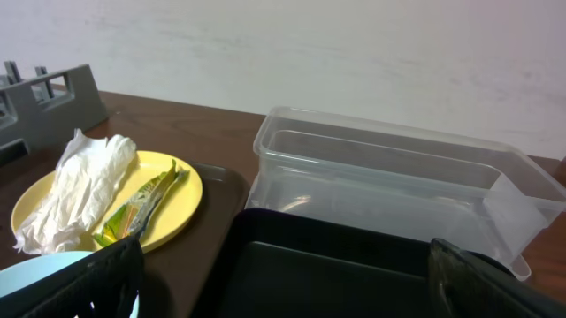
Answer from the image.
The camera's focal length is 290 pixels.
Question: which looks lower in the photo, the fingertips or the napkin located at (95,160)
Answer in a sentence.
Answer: In the photo, the fingertips appear lower than the napkin located at (95,160).

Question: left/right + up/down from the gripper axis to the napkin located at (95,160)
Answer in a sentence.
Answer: The sideways and vertical offset from the gripper's axis to the napkin located at (95,160) is 22.9 cm left and 7.7 cm down.

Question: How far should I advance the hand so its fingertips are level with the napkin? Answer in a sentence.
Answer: Moving straight along its axis, the tool tip reaches the level of the napkin after 24.4 cm.

